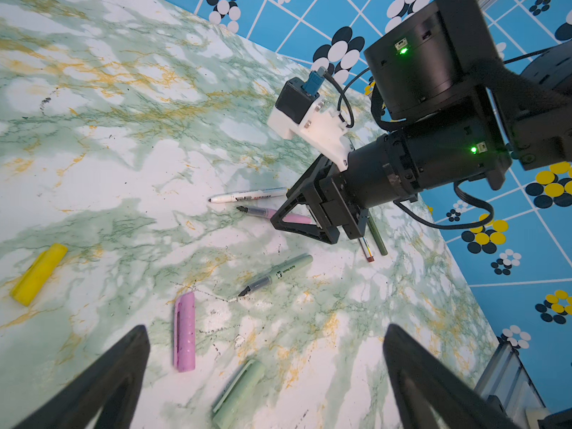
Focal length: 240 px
### For alignment with the pink cap at 184,331, what lateral step should the arm take?
66 millimetres left

### What's the forward offset of the pink cap at 184,331 from the fingertips along the tool axis?
74 millimetres

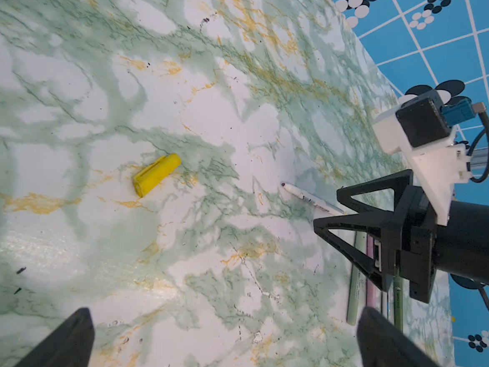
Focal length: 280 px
### For alignment with the yellow pen cap at 156,174, what lateral step should the arm take?
47 millimetres left

### What's the forward offset of the yellow pen cap at 156,174 from the fingertips along the tool axis?
120 millimetres

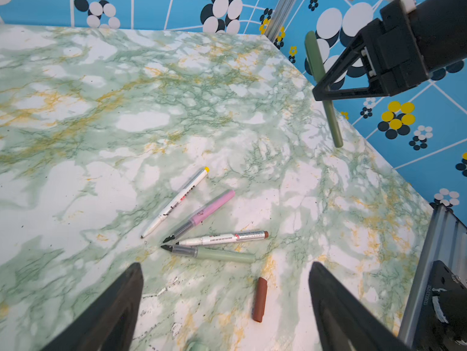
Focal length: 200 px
### For alignment with the brown cap at 259,299, what lateral step should the arm take?
45 millimetres right

### What's the forward offset of the brown cap at 259,299 from the fingertips along the tool axis?
84 millimetres

